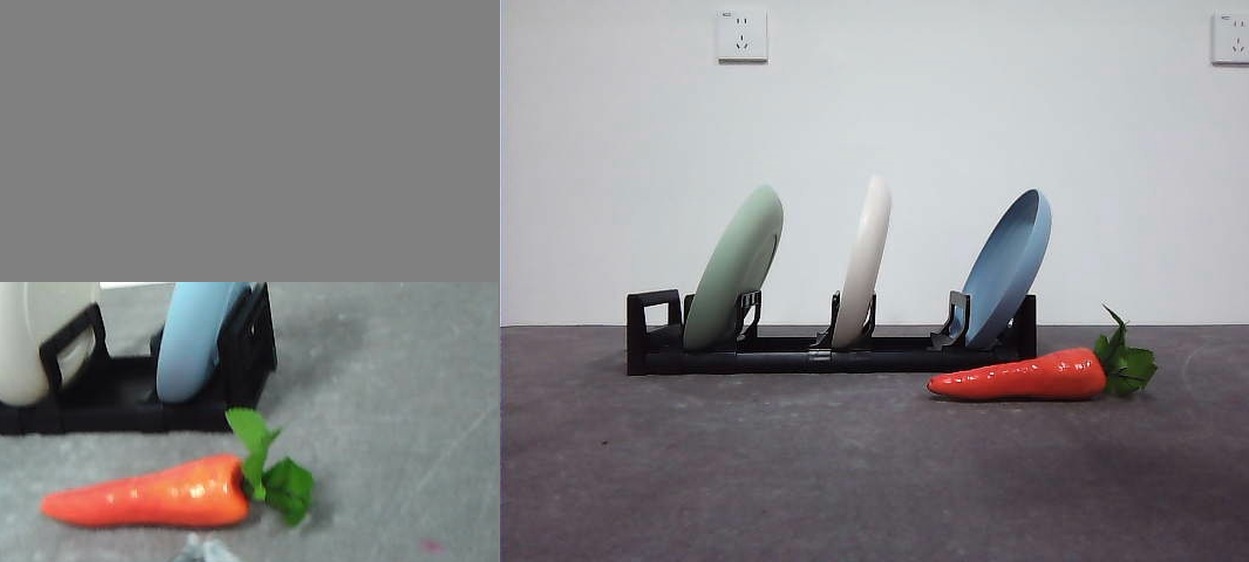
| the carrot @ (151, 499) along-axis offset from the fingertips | 18.1 centimetres. |
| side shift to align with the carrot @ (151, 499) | Left: 3.1 centimetres. |
